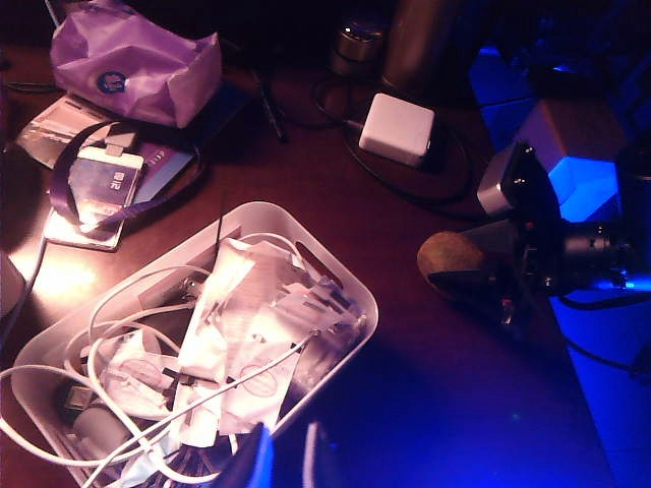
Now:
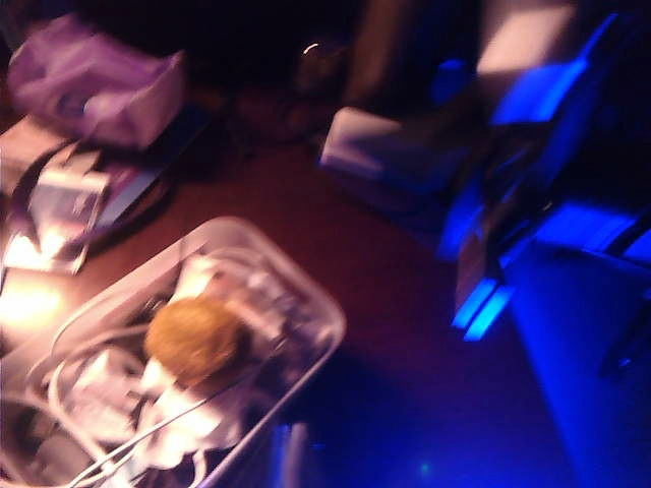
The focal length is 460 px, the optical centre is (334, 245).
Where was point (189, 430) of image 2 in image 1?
[222, 412]
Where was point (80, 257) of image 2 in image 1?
[118, 234]
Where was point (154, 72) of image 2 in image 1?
[192, 52]
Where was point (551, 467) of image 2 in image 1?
[584, 467]
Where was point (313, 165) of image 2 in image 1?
[349, 150]
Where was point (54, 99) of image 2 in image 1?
[94, 76]
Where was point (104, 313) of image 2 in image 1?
[140, 291]
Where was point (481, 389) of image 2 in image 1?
[514, 385]
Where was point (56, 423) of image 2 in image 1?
[92, 397]
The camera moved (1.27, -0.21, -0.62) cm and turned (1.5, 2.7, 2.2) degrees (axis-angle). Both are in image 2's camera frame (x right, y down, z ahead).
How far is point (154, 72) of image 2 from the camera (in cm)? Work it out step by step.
Same point in image 1: (192, 52)
Lens distortion: small
With the camera's turn undone = (192, 52) rotated by (-1.5, -2.7, -2.2) degrees = (162, 69)
Shift in x = 162 - 154 = 8 px, too small to triangulate
Depth by eye ~ 45.7 cm
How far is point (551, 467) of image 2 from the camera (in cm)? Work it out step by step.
Same point in image 1: (584, 467)
Lens distortion: small
With the camera's turn undone = (584, 467) rotated by (-1.5, -2.7, -2.2) degrees = (568, 467)
Shift in x = 568 - 551 = 17 px
Pixels from centre = 568 - 334 = 234 px
Depth = (focal length * move right - pixels from centre * move ahead) / shift = (460 * 1.27 - 234 * (-0.62)) / 17 = (584.2 - (-145.08)) / 17 = 729.28 / 17 = 42.9 cm
